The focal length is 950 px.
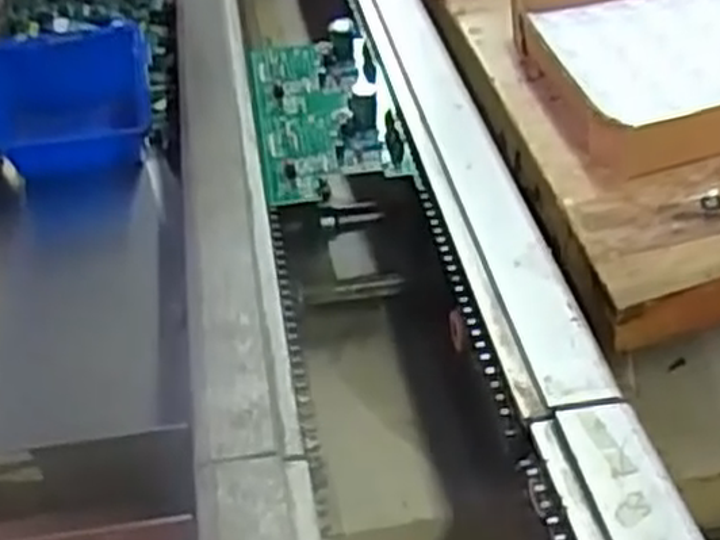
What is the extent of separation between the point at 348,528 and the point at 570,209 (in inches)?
9.61

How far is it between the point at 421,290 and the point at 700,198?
0.185 meters

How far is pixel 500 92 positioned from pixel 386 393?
0.834 feet

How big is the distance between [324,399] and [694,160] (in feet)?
0.926

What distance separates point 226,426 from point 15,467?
0.108m

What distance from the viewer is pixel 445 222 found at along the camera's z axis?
55.6 cm

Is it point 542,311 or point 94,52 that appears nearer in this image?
point 542,311

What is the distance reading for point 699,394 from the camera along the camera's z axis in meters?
0.587

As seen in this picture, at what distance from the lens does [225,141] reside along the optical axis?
0.638m

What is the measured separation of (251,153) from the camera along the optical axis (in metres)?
0.633

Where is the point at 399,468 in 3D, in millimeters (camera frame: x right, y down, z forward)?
(24, 117, 549)

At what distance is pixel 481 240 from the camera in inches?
21.43

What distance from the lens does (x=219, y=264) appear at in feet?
1.761

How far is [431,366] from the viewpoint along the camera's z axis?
62.6 cm

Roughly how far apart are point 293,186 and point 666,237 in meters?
0.229

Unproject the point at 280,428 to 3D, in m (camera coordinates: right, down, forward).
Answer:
(-0.036, 0.073, 0.432)

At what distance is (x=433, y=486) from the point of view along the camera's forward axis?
0.537 meters

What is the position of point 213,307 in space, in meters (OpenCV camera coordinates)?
(-0.077, 0.021, 0.502)

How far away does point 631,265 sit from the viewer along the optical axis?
561 millimetres
